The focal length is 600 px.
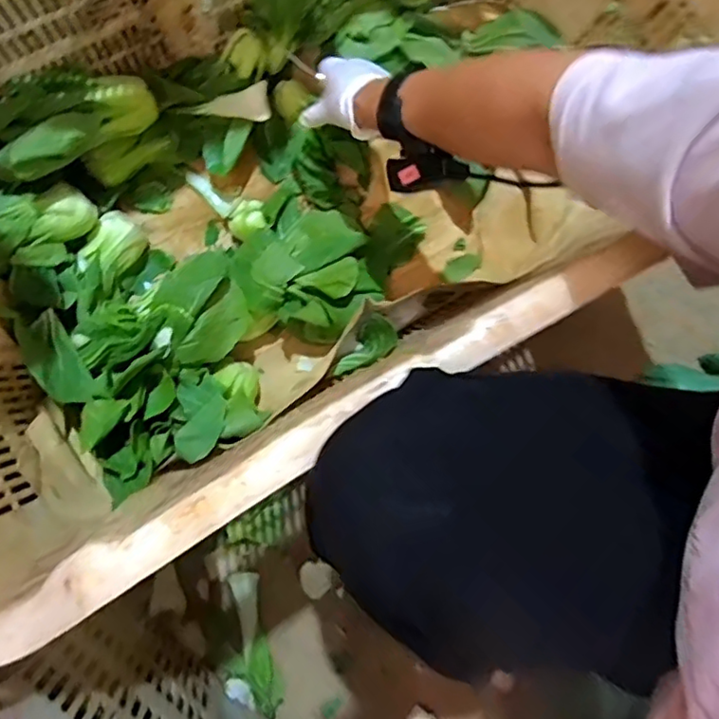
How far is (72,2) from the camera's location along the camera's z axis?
461mm

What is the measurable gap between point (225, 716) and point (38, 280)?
0.45 m

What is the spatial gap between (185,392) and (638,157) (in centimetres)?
44.0

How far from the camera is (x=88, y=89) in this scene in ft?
1.78

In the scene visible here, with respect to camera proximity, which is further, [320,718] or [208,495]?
[320,718]

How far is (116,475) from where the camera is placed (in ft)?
1.65

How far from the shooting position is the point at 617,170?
0.29 m

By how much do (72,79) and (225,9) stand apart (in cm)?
18.5

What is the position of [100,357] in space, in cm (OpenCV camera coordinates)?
(-24.8, -0.7, 55.2)

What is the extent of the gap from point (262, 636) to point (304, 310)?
1.118 ft

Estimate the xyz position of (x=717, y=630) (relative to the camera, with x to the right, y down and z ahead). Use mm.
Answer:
(130, 94, 262)

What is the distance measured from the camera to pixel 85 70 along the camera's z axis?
0.55 m

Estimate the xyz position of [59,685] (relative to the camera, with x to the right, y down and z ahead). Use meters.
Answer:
(-0.207, 0.212, 0.438)

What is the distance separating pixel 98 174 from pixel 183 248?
12.7 cm

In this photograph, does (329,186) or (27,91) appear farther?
(329,186)

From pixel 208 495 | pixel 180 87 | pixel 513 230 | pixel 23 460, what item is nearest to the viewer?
pixel 208 495

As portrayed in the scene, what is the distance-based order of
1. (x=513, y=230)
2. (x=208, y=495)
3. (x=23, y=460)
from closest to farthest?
(x=208, y=495) < (x=23, y=460) < (x=513, y=230)

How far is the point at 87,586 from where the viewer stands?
1.080ft

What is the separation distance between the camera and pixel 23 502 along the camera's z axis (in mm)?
466

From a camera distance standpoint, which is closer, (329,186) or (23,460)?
(23,460)

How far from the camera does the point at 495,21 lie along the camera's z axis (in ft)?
1.92

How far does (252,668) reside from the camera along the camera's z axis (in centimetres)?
67.2

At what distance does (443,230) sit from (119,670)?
20.84 inches
